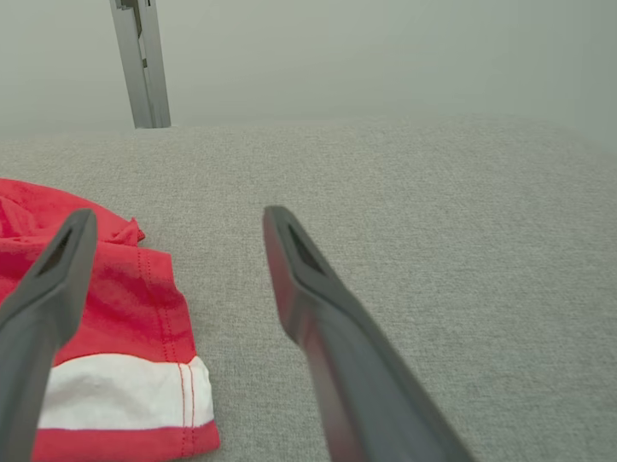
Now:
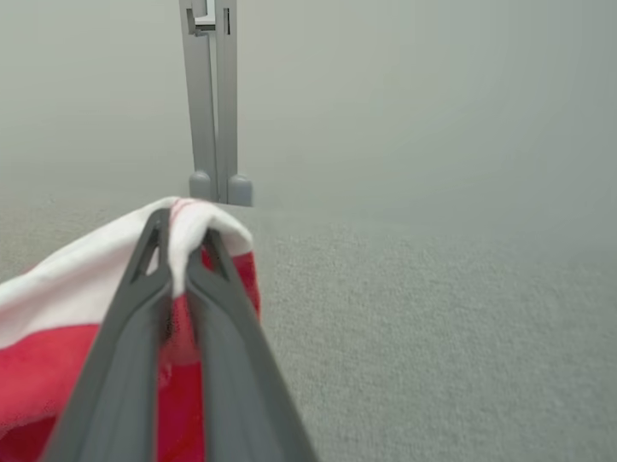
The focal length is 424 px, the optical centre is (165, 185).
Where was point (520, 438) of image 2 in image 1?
[353, 190]
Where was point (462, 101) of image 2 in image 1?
[329, 40]
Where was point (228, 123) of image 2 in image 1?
[157, 81]
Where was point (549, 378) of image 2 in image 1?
[372, 166]
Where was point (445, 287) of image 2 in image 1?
[314, 138]
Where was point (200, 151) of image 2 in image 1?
[137, 109]
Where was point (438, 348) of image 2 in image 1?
[307, 163]
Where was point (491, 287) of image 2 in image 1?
[342, 135]
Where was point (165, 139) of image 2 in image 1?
[106, 102]
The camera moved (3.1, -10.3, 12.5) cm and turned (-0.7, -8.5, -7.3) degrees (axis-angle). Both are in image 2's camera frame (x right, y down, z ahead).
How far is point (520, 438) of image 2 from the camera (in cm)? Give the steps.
Match in image 1: (353, 190)
Lens distortion: too large to triangulate
Estimated depth ≈ 20.2 cm
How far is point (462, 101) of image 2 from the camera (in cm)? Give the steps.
Match in image 1: (329, 40)
Lens distortion: small
Without the rotation = (329, 40) rotated by (0.7, 8.5, 7.3) degrees = (427, 51)
Shift in y = 51 - 101 = -50 px
Pixels from centre = 51 - 185 = -134 px
Depth = (focal length * move down - pixels from centre * move ahead) / shift = (424 * (-10.3) - (-134) * 12.5) / (-50) = (-4367.2 - (-1675)) / (-50) = -2692.2 / (-50) = 53.8 cm
